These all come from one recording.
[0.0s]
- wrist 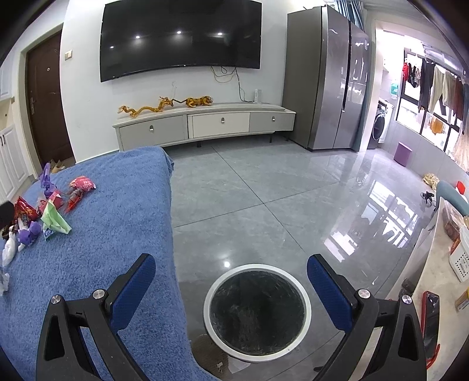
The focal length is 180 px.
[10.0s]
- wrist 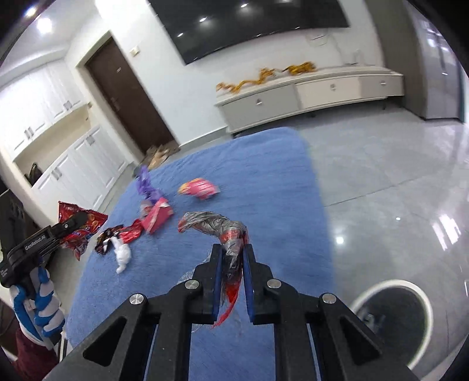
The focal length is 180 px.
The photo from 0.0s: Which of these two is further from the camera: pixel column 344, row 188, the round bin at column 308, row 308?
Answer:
Pixel column 344, row 188.
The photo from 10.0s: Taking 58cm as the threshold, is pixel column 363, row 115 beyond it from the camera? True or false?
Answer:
True.
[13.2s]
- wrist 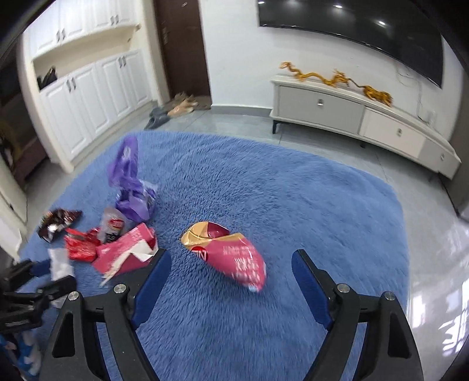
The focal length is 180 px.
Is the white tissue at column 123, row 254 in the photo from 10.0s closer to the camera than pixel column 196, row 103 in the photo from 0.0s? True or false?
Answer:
True.
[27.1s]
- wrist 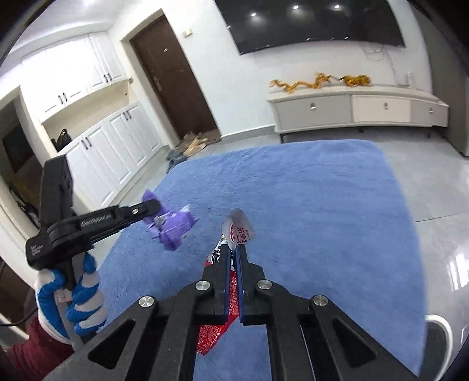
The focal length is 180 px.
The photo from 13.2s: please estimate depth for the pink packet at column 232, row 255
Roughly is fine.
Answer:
13cm.
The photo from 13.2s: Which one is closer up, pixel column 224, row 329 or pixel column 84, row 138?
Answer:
Pixel column 224, row 329.
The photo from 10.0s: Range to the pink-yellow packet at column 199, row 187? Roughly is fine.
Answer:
32cm.
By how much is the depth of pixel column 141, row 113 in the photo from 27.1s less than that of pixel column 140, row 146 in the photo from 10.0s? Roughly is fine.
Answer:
38cm.
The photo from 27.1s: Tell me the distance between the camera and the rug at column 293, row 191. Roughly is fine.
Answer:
29cm.
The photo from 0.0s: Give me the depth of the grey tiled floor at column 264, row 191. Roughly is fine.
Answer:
118cm.
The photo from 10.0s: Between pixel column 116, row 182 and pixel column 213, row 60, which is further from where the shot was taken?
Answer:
Pixel column 116, row 182.
